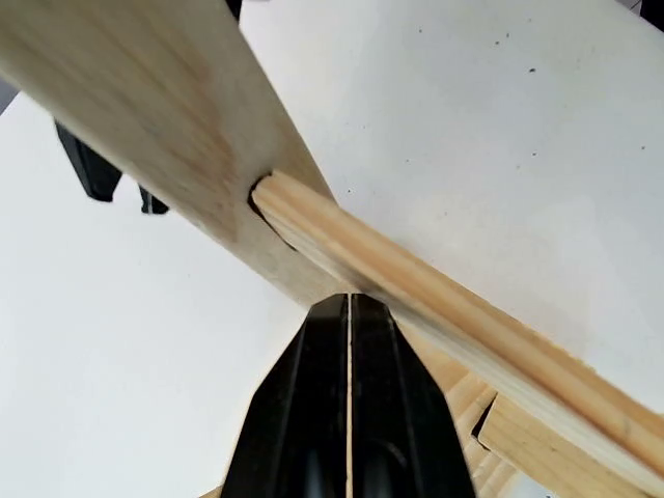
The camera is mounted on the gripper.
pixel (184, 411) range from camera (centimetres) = 26.1
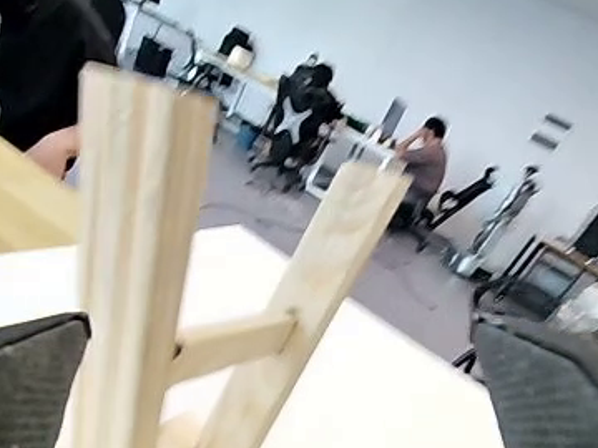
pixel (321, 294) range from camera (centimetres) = 28.7
